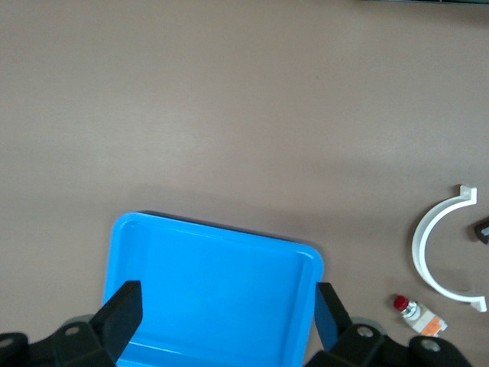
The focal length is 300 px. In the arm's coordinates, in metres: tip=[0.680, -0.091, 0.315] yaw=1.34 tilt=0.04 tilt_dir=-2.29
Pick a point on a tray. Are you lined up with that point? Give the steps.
Tray: pixel (221, 283)
Spot straight below the gripper: (248, 212)
Gap right in the picture ≈ -0.047 m
Gap up in the picture ≈ -0.120 m
Picture right, in the arm's axes = (cos(yaw), sin(yaw)) = (cos(1.34), sin(1.34)) = (0.229, 0.973)
Picture up, in the arm's axes = (-sin(yaw), cos(yaw)) = (-0.973, 0.229)
Move = gap right * picture right + gap up * picture up = -0.047 * (0.229, 0.973) + (-0.120) * (-0.973, 0.229) = (0.106, -0.073) m
Goal = tip + move = (0.680, -0.091) + (0.106, -0.073) = (0.786, -0.164) m
Length of the move = sqrt(0.106^2 + (-0.073)^2) = 0.129 m
Lined up (within 0.02 m)? 0.129 >= 0.02, so no
